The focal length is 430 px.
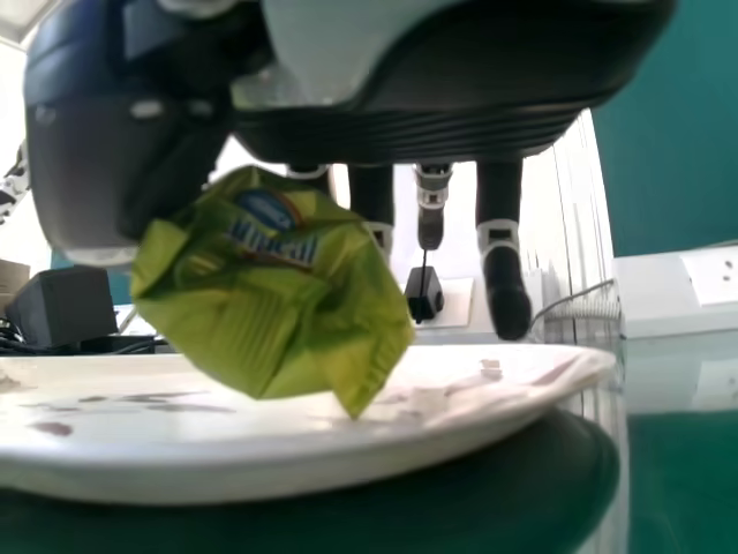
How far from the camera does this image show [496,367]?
0.212m

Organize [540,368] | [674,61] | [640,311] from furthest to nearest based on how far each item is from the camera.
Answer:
1. [674,61]
2. [640,311]
3. [540,368]

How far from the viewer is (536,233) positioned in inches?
22.10

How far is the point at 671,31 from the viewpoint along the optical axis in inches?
19.44

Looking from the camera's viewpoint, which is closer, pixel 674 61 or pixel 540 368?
pixel 540 368

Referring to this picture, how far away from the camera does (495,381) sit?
0.583ft

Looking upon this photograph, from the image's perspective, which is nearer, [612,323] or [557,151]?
[612,323]

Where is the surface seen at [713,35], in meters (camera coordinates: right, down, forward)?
(0.463, -0.352, 0.464)

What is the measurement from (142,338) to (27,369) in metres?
0.457

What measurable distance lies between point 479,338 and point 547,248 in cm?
16.9

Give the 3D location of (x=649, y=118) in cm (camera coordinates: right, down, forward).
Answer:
(34.6, -21.6, 50.7)

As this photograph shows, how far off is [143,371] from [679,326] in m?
0.482

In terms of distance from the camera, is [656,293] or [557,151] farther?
[557,151]

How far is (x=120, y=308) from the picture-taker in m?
0.844

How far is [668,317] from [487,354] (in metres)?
0.289

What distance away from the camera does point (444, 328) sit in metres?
0.496

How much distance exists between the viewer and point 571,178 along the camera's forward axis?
54.9cm

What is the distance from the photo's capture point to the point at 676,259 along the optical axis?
1.489ft

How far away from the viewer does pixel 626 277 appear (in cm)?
47.1

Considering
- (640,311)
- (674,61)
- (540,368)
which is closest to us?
(540,368)

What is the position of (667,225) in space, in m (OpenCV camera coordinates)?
(0.349, -0.066, 0.491)

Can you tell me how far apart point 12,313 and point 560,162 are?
928 mm

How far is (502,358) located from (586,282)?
366mm
